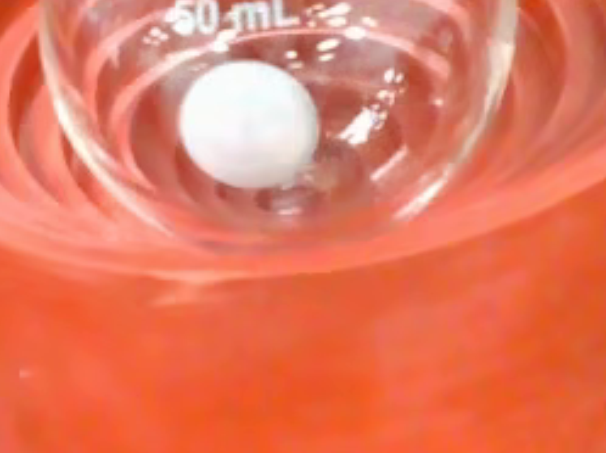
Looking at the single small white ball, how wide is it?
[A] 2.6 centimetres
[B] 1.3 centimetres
[B] 1.3 centimetres

